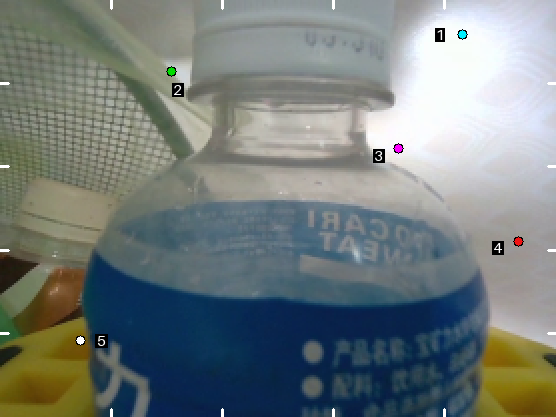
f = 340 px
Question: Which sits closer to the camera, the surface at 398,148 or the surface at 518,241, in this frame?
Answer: the surface at 398,148

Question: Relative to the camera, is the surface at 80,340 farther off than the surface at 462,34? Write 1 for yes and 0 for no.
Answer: 0

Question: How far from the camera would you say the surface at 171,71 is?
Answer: 0.239 metres

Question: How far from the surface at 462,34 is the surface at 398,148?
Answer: 0.086 metres

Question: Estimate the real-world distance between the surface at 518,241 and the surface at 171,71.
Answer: 0.327 metres

